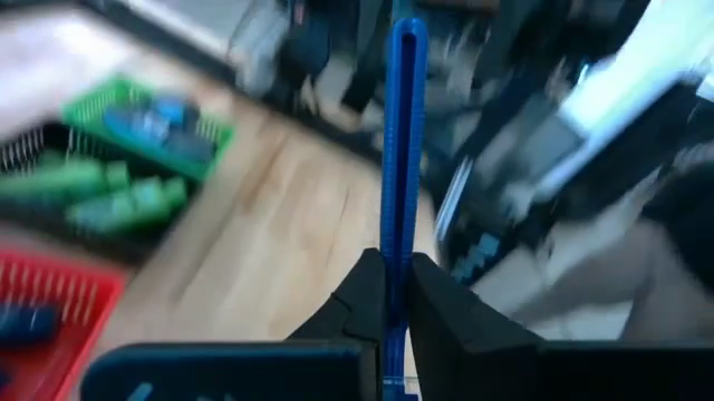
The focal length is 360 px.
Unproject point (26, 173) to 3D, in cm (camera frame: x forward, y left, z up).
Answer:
(32.2, 30.1, 2.8)

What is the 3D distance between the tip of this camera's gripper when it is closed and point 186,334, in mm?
291

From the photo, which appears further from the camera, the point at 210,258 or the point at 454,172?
the point at 454,172

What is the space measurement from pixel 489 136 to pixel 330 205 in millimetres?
290

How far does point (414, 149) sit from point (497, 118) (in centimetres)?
55.8

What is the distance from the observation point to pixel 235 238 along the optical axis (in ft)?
1.407

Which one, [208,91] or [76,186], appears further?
[208,91]

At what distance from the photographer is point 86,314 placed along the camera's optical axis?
11.02 inches

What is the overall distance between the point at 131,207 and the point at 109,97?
0.555 ft

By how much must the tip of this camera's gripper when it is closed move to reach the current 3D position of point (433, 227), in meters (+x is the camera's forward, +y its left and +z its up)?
(0.577, -0.129, -0.027)

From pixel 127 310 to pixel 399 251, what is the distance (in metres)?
0.314

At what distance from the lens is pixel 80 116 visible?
1.185ft

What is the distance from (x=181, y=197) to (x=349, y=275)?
33.2 cm

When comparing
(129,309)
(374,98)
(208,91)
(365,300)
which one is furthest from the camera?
(374,98)

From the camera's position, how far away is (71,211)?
31.2cm

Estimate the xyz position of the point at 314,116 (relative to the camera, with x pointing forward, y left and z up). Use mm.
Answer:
(720, 92, 174)

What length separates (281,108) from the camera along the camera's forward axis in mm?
682

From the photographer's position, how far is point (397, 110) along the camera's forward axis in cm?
8.6

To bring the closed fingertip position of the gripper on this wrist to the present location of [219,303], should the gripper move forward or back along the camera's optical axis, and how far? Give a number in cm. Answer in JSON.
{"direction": "forward", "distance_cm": 25.2}

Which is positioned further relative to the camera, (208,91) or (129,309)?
(208,91)

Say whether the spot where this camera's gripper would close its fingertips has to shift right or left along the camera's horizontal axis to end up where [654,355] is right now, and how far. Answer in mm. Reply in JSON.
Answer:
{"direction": "right", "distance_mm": 19}

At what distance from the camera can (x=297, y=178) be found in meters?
0.575

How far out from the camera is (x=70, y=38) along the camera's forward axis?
0.520 meters

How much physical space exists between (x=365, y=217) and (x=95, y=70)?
445 mm

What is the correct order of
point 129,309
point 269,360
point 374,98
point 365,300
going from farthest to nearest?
1. point 374,98
2. point 129,309
3. point 365,300
4. point 269,360

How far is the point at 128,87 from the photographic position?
435 mm

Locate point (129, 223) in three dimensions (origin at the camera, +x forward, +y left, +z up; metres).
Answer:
(0.337, 0.216, -0.019)
